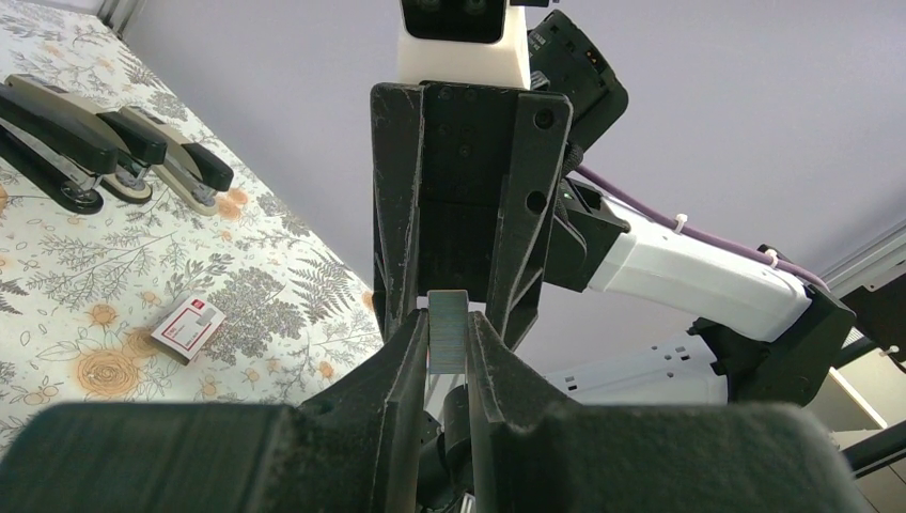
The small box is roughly 4.1 cm across.
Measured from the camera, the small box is 42.1 cm away.
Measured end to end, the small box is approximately 6.0 cm.
